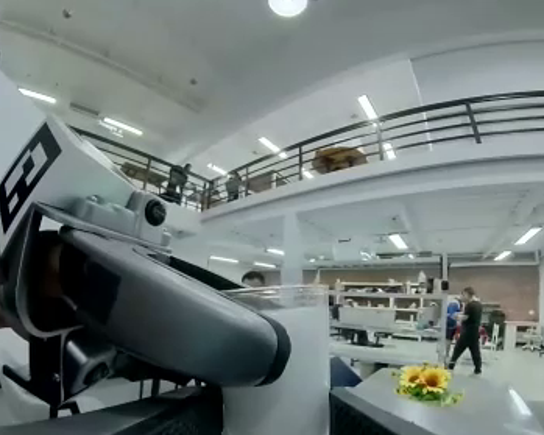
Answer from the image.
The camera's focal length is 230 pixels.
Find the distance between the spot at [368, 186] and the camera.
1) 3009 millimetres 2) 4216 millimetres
1

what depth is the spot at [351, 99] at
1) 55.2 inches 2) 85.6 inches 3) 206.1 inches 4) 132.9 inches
3

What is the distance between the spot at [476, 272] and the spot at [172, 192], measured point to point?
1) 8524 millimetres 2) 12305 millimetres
1

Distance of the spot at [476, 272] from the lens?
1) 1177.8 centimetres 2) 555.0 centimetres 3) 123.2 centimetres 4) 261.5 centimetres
2

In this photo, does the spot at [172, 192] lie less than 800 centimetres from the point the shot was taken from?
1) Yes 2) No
1

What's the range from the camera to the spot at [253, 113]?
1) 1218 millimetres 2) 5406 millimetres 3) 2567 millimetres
2

